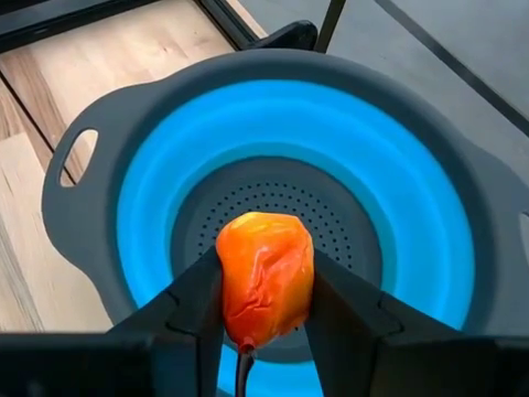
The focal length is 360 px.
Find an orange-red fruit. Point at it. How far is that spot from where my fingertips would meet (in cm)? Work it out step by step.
Where the fingertips would meet: at (265, 262), depth ~ 10.9 cm
Orange-red fruit: at (265, 240), depth ~ 9.1 cm
Forward = object depth - fingertip depth = 9.1 - 10.9 = -1.8 cm
Right of the fingertips ~ -0.2 cm
Down from the fingertips ~ -0.9 cm
Total distance = sqrt(forward**2 + right**2 + down**2) = sqrt((-1.8)**2 + (-0.2)**2 + (-0.9)**2) = 2.0 cm
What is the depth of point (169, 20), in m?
0.405
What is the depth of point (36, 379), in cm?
3.7
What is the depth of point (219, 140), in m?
0.234
